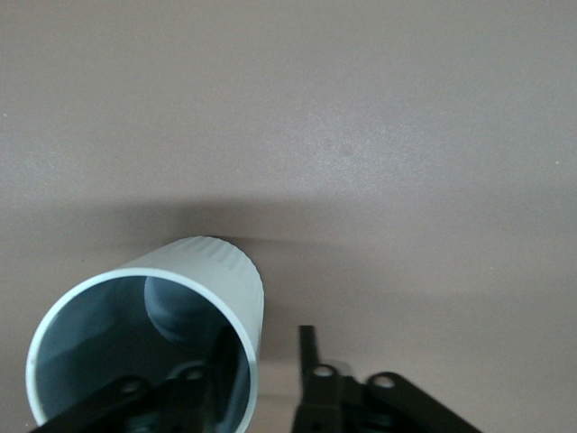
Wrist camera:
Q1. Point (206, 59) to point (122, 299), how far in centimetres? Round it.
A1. 14 centimetres

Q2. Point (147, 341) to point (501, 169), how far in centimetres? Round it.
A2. 24 centimetres

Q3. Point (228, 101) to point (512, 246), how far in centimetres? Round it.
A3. 19 centimetres

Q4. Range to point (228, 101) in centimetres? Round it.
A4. 20 centimetres

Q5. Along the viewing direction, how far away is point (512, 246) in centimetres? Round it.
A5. 22 centimetres

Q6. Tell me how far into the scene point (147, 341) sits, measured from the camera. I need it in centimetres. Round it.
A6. 21 centimetres

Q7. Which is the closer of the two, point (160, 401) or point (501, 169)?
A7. point (160, 401)

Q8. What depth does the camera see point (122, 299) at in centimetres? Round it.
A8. 19 centimetres

